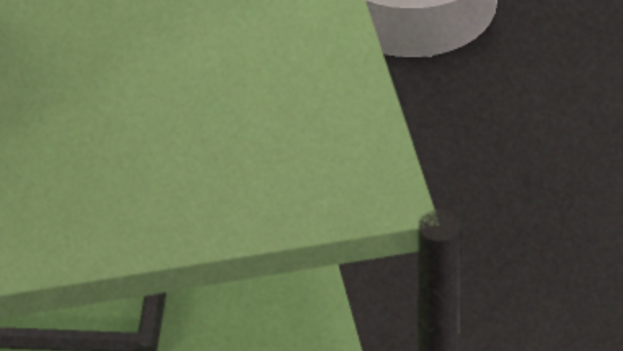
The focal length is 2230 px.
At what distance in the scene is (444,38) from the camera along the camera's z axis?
0.942 meters

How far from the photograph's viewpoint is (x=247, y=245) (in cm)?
47.3

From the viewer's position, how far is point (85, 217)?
480 mm

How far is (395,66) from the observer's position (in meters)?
0.948
